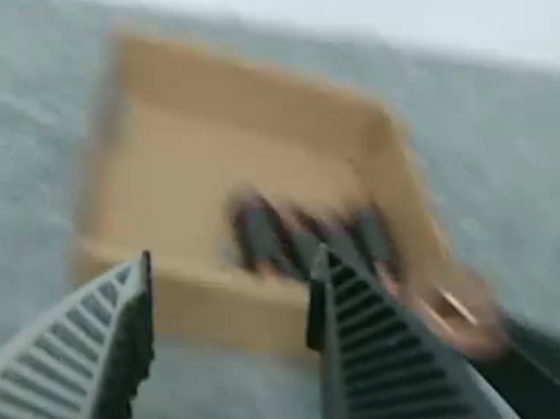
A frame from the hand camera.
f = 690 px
> what is distance of the spot at pixel [143, 126] to the camera
(in cm)
about 36.5 cm
> At what distance from the camera does the spot at pixel [242, 118] appear? (in cm)
about 38.7 cm
> Along the viewing direction, how far away is the spot at pixel [184, 274]? (in cm)
about 24.1 cm
